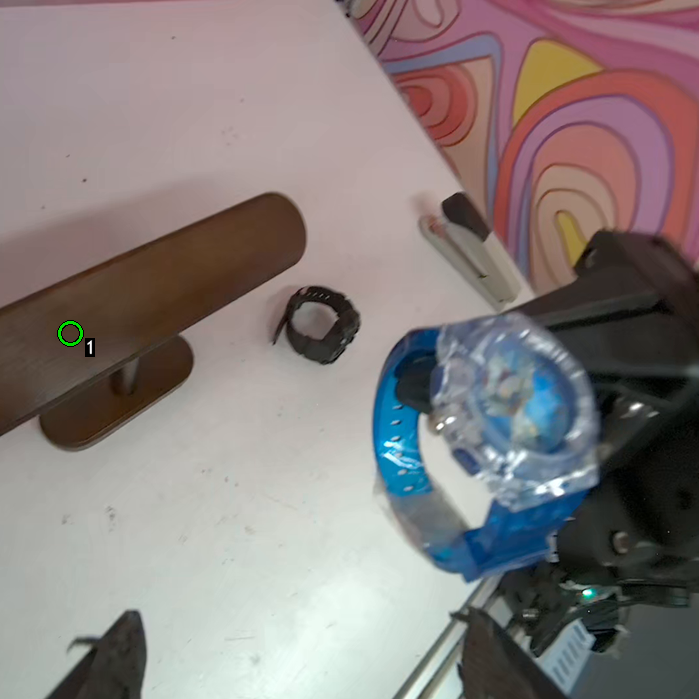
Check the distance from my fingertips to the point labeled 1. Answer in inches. The distance separating the point labeled 1 from the fingertips is 6.9 in.
